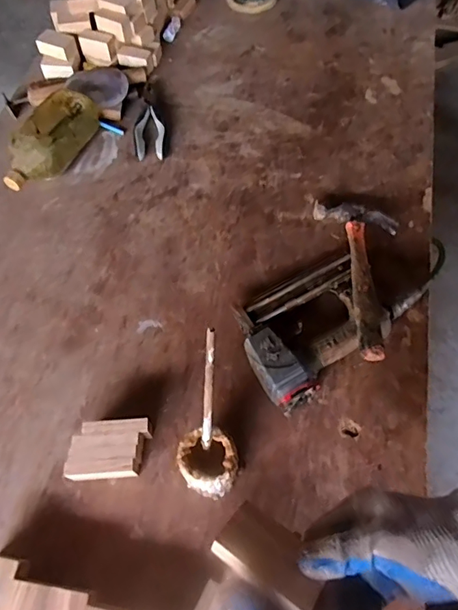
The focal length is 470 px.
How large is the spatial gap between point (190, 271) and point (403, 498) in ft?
1.533

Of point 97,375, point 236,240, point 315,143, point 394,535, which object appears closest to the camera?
point 394,535

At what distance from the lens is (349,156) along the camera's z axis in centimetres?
85.0

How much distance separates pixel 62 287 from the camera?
2.404 ft

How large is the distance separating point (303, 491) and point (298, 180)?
498mm

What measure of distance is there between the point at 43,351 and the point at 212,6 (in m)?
0.865

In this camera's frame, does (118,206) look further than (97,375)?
Yes

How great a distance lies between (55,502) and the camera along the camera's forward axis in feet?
1.963

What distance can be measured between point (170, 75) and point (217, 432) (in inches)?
28.80

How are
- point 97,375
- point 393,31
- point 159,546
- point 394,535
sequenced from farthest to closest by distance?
1. point 393,31
2. point 97,375
3. point 159,546
4. point 394,535

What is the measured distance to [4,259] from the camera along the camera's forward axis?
2.477ft

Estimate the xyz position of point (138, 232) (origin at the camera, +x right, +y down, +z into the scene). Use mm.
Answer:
(-145, -118, 759)

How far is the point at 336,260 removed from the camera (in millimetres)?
718

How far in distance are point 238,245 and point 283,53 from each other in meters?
0.502

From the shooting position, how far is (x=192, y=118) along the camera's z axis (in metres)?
0.893

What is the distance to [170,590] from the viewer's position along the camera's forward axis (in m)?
0.553

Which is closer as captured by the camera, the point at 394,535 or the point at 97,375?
the point at 394,535

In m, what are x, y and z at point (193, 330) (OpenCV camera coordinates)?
(-0.053, 0.037, 0.705)

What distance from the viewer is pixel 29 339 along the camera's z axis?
691 millimetres

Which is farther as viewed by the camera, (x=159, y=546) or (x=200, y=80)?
(x=200, y=80)

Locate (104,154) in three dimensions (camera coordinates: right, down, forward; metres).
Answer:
(-0.228, -0.275, 0.854)

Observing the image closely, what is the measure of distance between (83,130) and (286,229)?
39.9 centimetres

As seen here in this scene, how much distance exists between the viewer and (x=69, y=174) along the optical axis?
83.7 centimetres
